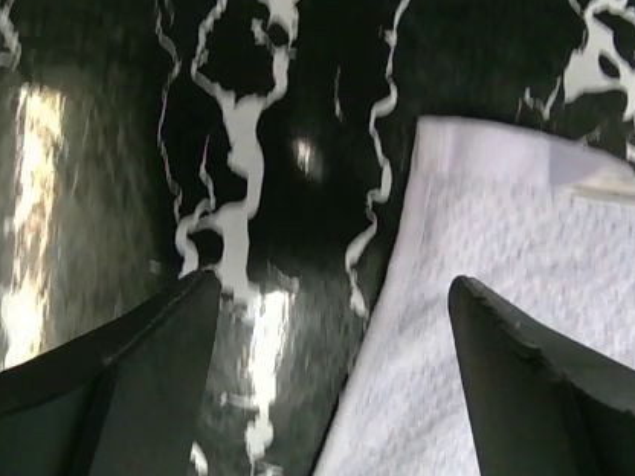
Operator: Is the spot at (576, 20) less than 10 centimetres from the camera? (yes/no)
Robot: no
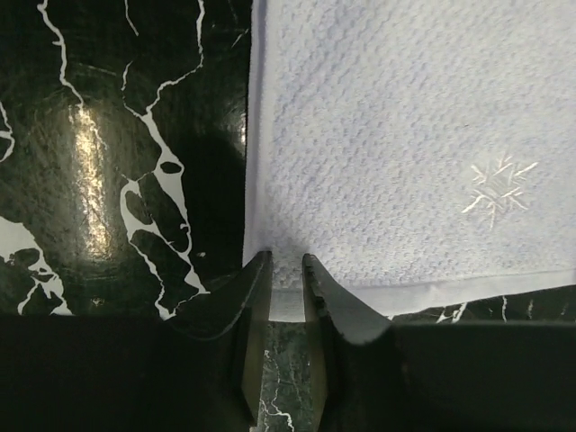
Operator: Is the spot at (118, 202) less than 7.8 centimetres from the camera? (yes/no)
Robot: no
